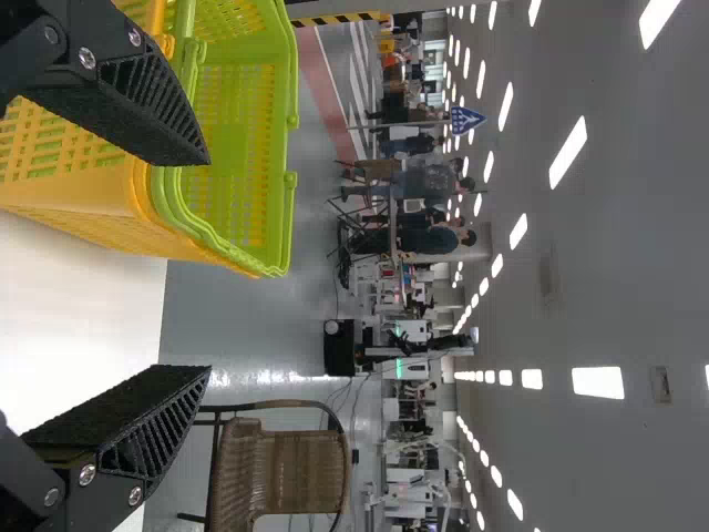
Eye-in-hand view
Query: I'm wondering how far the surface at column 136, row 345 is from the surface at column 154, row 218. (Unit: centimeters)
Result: 34.2cm
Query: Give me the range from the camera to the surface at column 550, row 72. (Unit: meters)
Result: 5.092m
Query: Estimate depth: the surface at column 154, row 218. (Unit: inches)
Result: 12.1in
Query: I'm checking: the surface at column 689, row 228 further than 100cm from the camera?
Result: Yep
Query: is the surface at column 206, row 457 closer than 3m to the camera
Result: Yep
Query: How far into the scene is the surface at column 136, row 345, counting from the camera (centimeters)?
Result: 57.9cm
